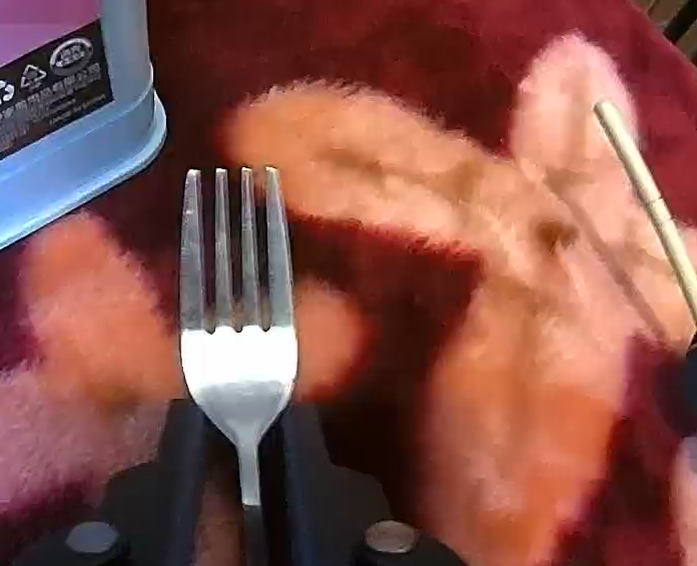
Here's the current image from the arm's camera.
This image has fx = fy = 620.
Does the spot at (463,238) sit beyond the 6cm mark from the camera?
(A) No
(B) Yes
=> (B)
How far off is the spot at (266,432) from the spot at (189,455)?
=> 2.3cm
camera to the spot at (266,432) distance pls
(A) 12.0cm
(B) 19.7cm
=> (A)
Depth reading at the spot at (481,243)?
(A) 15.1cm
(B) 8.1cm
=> (A)
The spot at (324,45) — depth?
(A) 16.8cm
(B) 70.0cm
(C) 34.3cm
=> (A)
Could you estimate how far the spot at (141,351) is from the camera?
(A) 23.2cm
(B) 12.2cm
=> (B)
